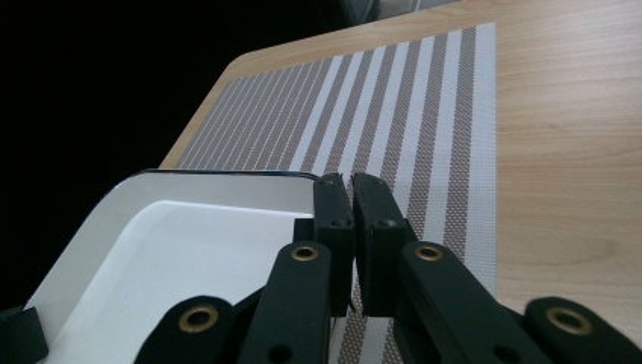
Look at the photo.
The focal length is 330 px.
Input: how about the placemat seen at column 394, row 99, is it farther than 0.1 meters from the camera
(Y/N)
Output: Y.
Input: Give me the depth of the tray seen at column 188, row 251.
Output: 0.16 meters.
Input: depth from camera for point column 191, row 125
Output: 0.39 meters.
Input: Give me the depth of point column 445, row 46.
Output: 0.28 meters.
Input: What's the depth of point column 538, row 53 in this frame?
Output: 0.23 meters.
